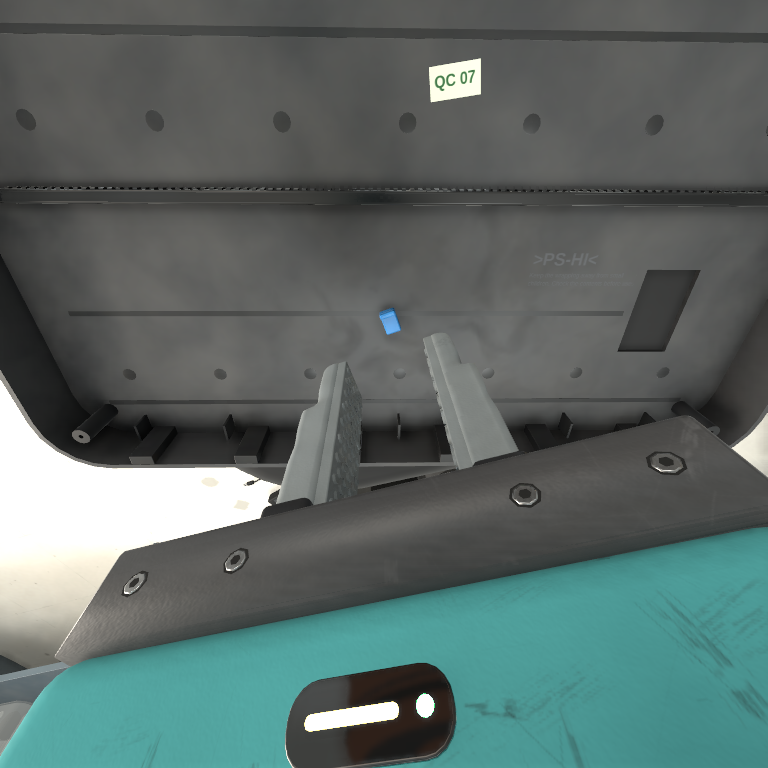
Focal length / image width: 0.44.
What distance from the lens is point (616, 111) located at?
16.4 centimetres

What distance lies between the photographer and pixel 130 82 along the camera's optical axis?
15.6 centimetres

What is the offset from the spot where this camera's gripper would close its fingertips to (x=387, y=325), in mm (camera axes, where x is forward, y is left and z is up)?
(58, 1, 28)

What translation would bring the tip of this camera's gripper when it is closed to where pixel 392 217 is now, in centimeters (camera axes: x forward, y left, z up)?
(3.2, -0.1, 7.8)

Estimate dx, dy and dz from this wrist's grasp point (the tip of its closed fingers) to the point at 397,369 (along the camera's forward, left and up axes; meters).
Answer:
(0.077, -0.006, 0.003)

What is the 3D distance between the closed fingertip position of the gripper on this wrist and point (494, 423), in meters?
0.069

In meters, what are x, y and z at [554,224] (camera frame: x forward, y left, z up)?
(0.188, -0.088, 0.082)

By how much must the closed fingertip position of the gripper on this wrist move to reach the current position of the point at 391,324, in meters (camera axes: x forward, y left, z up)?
(0.057, -0.001, 0.028)

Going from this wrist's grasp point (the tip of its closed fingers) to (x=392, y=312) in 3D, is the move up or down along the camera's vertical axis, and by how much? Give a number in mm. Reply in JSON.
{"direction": "up", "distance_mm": 34}

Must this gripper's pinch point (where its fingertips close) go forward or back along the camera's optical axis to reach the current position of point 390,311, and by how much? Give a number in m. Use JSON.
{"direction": "forward", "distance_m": 0.051}

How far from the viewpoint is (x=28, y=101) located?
0.158m

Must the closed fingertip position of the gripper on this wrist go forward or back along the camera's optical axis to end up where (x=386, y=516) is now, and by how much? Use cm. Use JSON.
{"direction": "back", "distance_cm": 9.1}

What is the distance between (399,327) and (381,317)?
0.52 inches

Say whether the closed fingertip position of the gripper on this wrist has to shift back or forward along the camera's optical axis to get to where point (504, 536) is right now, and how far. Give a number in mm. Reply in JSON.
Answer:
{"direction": "back", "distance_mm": 100}

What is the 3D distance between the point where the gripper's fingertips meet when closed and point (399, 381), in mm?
82

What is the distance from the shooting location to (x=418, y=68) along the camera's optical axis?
155mm

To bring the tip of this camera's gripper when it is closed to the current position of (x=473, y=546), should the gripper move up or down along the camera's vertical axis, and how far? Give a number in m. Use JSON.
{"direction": "down", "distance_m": 0.030}

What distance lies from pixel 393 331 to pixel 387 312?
0.043ft

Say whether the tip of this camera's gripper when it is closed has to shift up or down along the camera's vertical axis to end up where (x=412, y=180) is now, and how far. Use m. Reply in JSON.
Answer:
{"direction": "up", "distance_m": 0.093}
